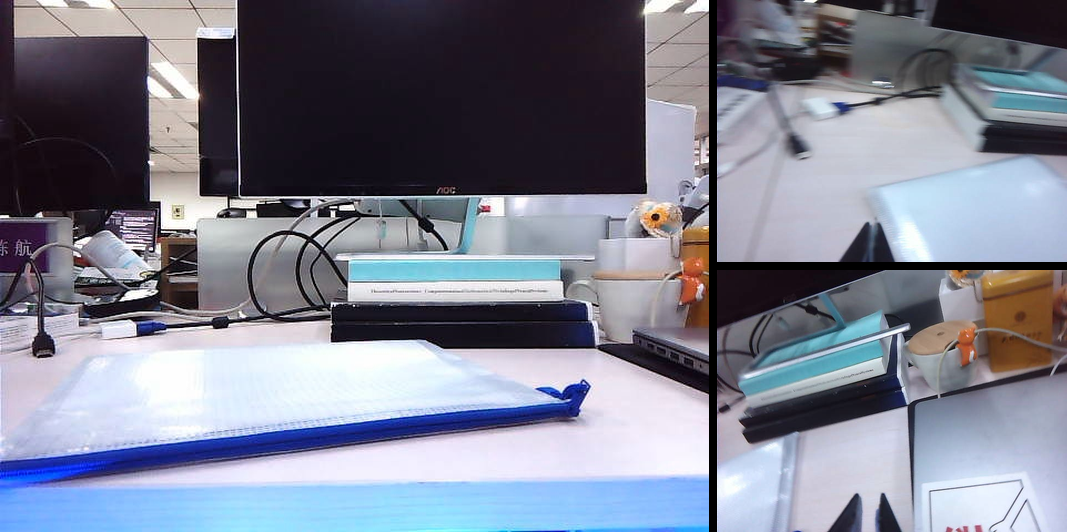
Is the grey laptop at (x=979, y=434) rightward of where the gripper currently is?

yes

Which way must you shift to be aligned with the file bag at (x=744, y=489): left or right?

left

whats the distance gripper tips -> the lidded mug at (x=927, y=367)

28.3 cm

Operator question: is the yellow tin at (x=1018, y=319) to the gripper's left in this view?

no

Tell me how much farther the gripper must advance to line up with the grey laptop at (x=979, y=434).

15.0 cm

